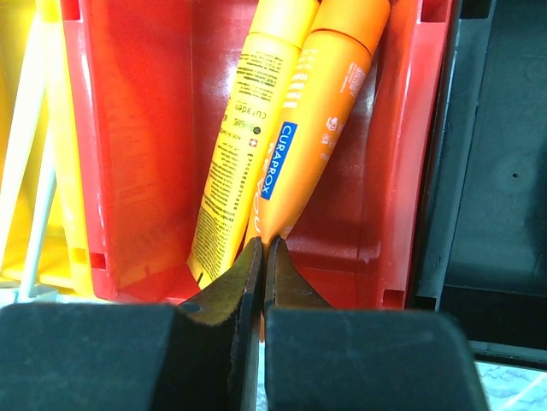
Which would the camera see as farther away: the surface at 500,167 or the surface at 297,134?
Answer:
the surface at 500,167
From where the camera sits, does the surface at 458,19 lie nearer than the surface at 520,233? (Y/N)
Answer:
Y
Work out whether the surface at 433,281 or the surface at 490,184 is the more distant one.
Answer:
the surface at 490,184
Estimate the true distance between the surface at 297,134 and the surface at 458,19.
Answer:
62 millimeters
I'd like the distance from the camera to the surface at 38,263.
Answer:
173 millimeters
